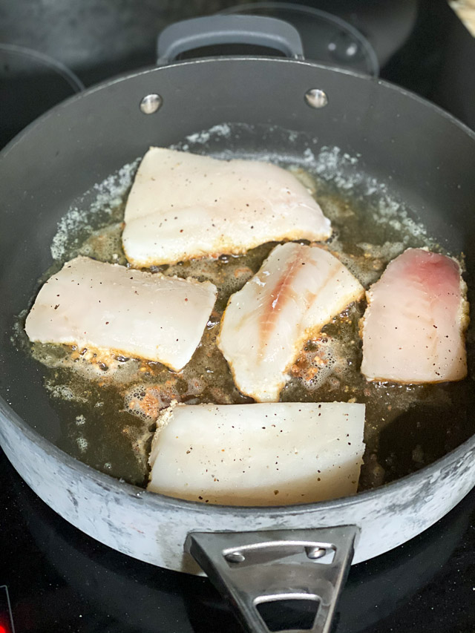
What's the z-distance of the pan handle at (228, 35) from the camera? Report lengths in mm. The camera is 711 mm from the pan handle at (228, 35).
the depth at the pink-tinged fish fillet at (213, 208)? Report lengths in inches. Close to 27.8 in.
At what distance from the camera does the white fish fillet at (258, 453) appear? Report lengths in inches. 23.3 in, roughly.
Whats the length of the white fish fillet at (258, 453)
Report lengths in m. I'd put the white fish fillet at (258, 453) at 0.124 m.
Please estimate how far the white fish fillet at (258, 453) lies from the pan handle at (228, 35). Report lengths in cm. The distance is about 30.0 cm.
